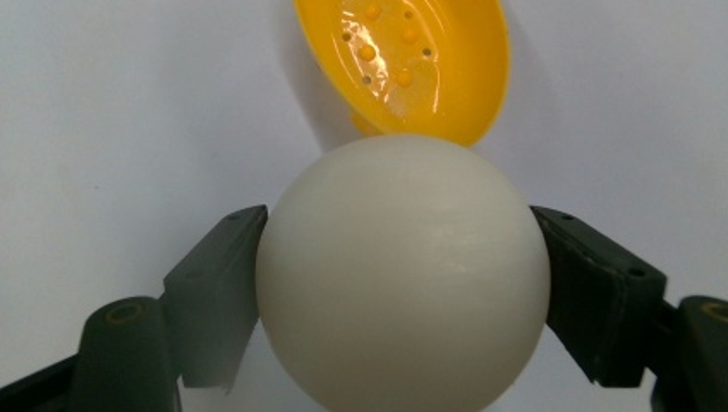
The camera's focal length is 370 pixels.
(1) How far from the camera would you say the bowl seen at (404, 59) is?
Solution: 16.9 centimeters
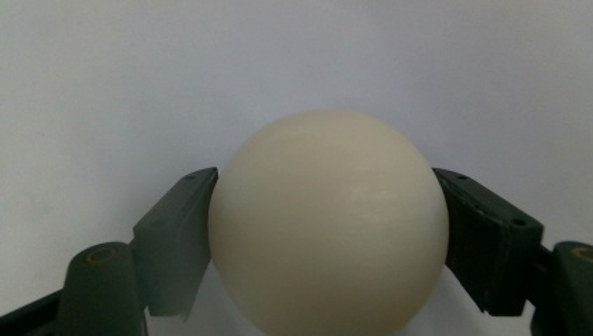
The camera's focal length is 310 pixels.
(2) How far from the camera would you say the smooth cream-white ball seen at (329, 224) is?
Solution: 7.1 centimeters
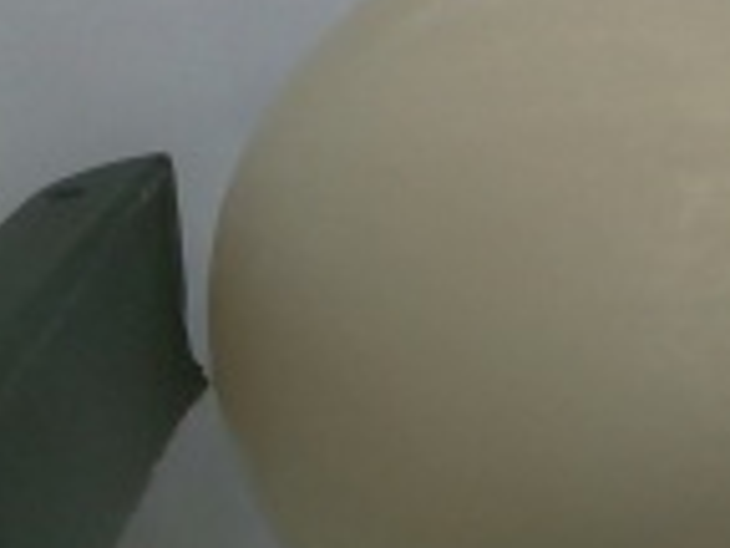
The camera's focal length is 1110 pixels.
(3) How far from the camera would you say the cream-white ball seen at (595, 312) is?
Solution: 8.5 centimeters
